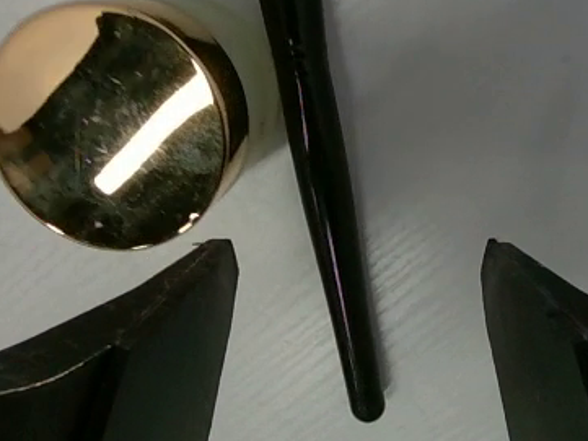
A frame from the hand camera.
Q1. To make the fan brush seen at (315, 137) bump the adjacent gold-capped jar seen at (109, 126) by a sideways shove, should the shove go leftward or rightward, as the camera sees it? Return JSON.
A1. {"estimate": "leftward"}

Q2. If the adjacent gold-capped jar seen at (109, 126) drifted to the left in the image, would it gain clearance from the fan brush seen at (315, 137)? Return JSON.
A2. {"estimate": "yes"}

